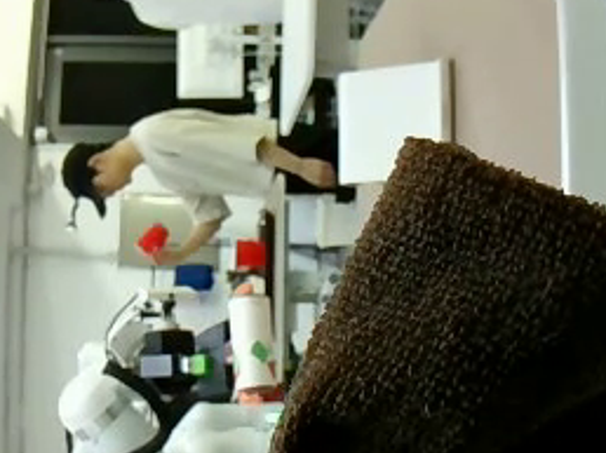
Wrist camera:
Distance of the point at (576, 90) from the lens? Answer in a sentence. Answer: The point at (576, 90) appears at a camera distance of 0.44 meters.
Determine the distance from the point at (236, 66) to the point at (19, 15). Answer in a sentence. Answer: The point at (236, 66) and the point at (19, 15) are 1.58 meters apart.
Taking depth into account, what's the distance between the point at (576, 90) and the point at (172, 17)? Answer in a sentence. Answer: The distance of the point at (576, 90) from the point at (172, 17) is about 3.71 meters.
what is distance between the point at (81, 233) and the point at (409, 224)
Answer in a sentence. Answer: Between the point at (81, 233) and the point at (409, 224), the distance is 5.86 meters.
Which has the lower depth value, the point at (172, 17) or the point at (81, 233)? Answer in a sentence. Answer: Comparing the point at (172, 17) with the point at (81, 233), the nearer to the camera is the point at (172, 17).
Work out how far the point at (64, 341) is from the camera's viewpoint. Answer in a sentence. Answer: The range from the camera to the point at (64, 341) is 5.63 meters.
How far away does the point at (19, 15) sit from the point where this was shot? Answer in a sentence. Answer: From the lens, the point at (19, 15) is about 5.38 meters away.
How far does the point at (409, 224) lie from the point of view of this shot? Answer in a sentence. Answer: The point at (409, 224) has a depth from the camera of 0.12 meters.
